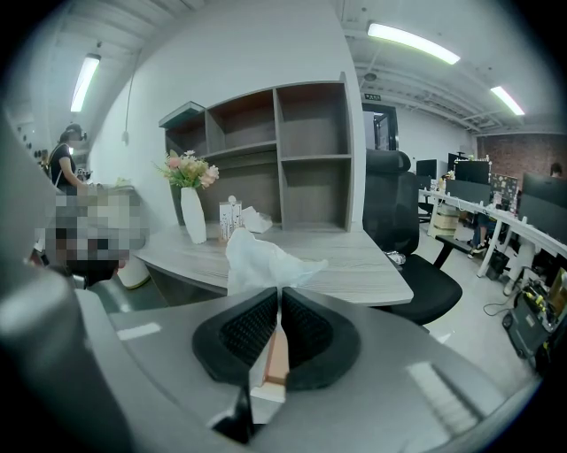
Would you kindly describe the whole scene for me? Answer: This is an office seen through a wide-angle lens, with a gripper's dark jaws in the foreground. A desk with a grey shelf unit holds a white vase of flowers and some crumpled white tissue, and a black office chair stands beside it. More desks with monitors are on the right, and a person in dark clothing is on the left.
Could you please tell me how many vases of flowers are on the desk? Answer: One vase
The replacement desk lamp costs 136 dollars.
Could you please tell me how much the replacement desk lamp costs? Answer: 136 dollars
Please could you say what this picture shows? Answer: It shows a gripper in front of an office desk with empty shelves, a vase of flowers and white tissue, with a black chair and other workstations nearby.
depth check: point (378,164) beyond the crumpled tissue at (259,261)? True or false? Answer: True.
